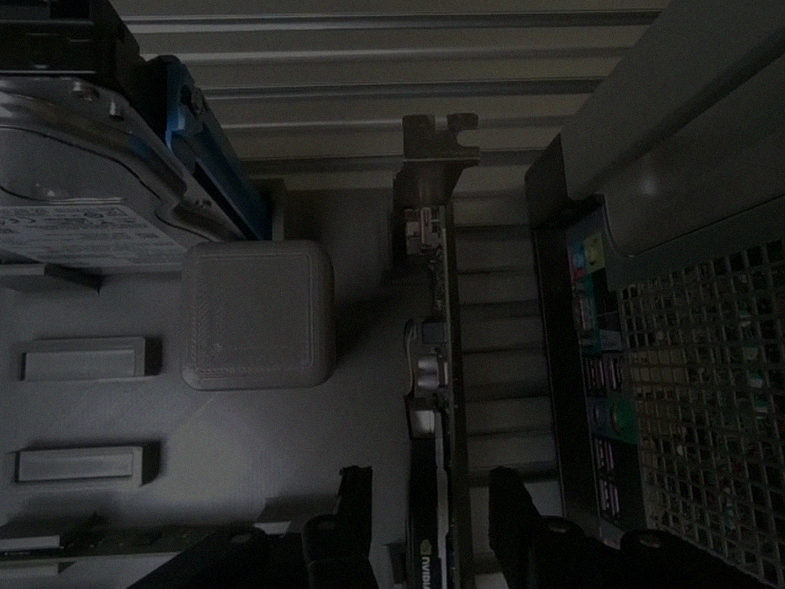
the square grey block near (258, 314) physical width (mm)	29
